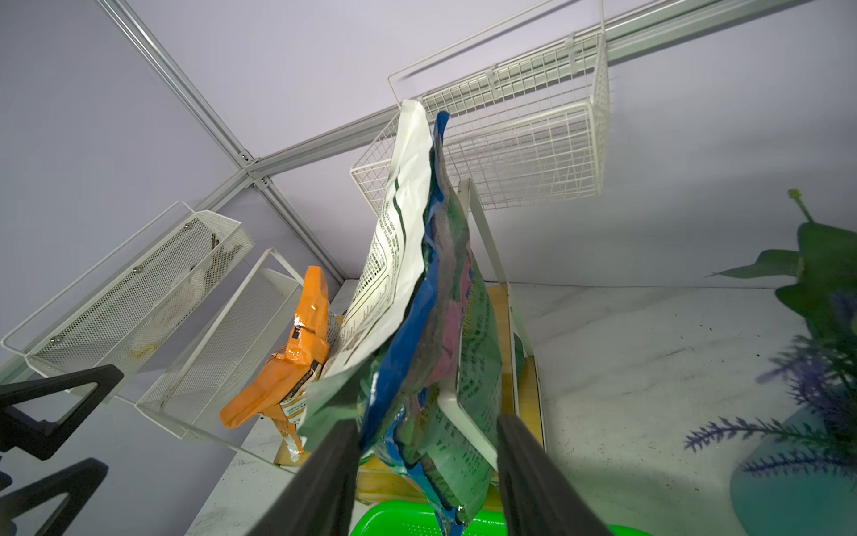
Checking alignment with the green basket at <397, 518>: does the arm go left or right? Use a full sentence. Measured against the claw, the green basket at <397, 518> lies left.
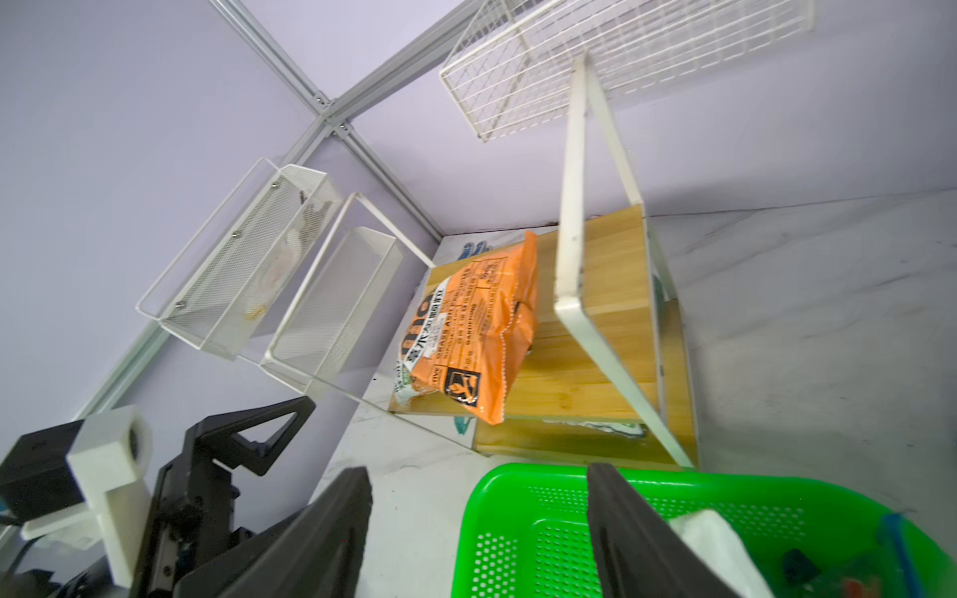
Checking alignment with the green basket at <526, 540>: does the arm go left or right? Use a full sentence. Measured against the claw, the green basket at <526, 540> lies right.
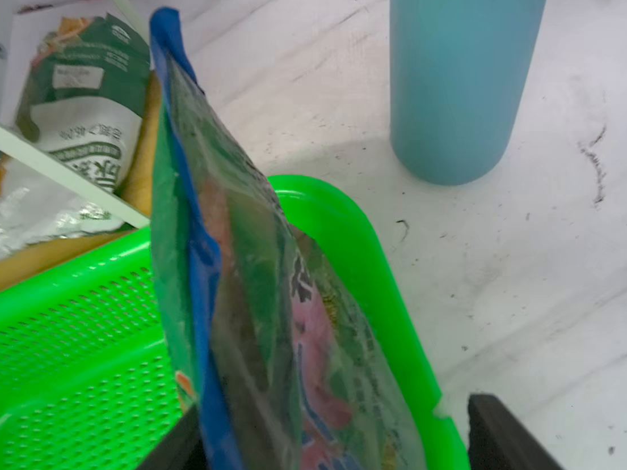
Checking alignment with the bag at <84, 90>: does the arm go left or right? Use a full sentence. Measured against the claw, the bag at <84, 90> lies left.
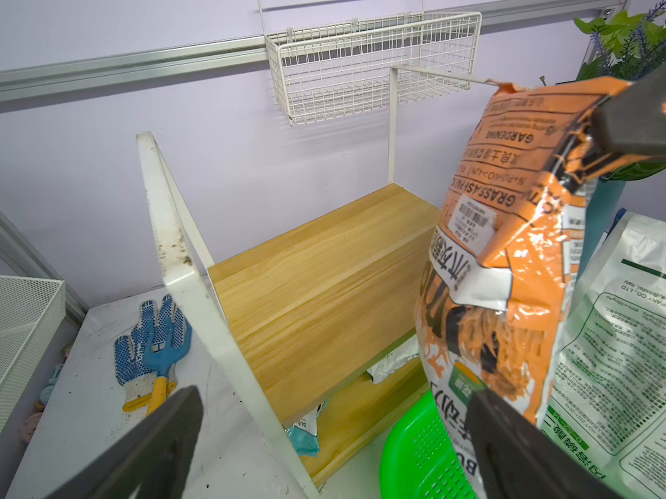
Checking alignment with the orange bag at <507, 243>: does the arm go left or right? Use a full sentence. Measured against the claw, the orange bag at <507, 243> lies right.
